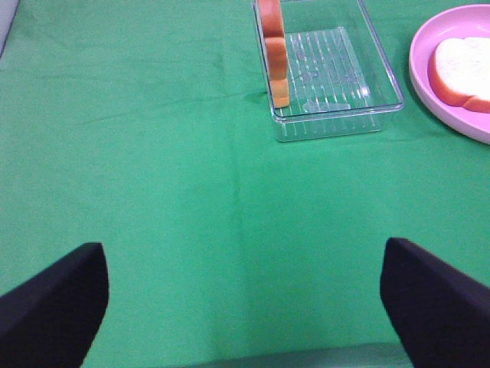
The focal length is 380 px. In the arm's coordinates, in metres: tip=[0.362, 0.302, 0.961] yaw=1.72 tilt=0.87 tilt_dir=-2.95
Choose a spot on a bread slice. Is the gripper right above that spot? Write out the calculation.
Bread slice: at (460, 60)
Where the gripper would land: (248, 336)
Gap right in the picture ~ 0.245 m
Gap up in the picture ~ 0.293 m
Picture right, in the arm's axes = (cos(yaw), sin(yaw)) = (cos(1.72), sin(1.72)) = (-0.149, 0.989)
Picture up, in the arm's axes = (-sin(yaw), cos(yaw)) = (-0.989, -0.149)
Move = gap right * picture right + gap up * picture up = 0.245 * (-0.149, 0.989) + 0.293 * (-0.989, -0.149) = (-0.326, 0.199) m
Goal = tip + move = (0.362, 0.302) + (-0.326, 0.199) = (0.036, 0.501) m
Distance to move = sqrt((-0.326)**2 + 0.199**2) = 0.382 m
Lined up (within 0.02 m)? 0.382 >= 0.02, so no
